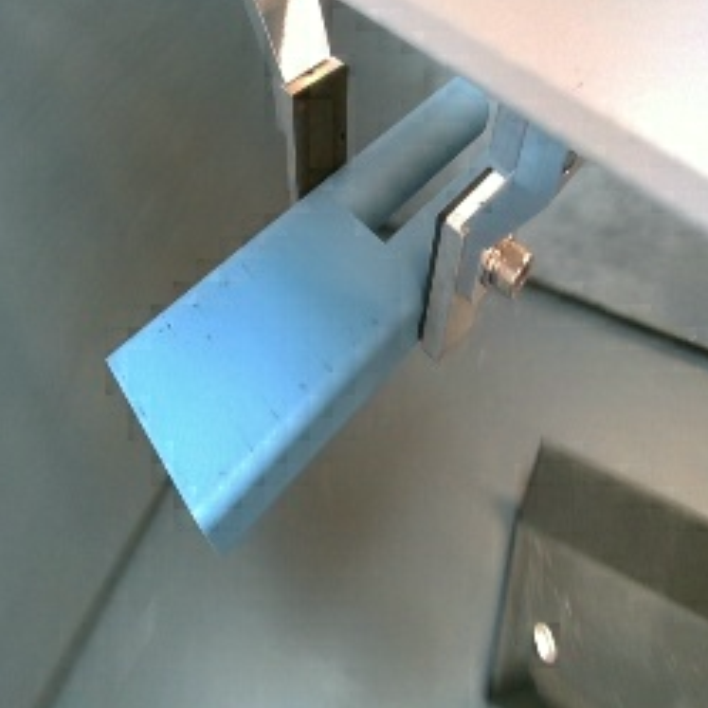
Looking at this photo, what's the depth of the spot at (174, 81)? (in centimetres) It's about 30.1 centimetres away.
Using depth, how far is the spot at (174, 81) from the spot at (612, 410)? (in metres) Around 0.347 metres.
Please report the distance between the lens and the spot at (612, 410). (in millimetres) 309 millimetres.
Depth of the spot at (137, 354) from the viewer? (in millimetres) 124 millimetres, roughly.
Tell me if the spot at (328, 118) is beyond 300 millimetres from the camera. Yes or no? no
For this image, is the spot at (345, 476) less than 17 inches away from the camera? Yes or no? yes
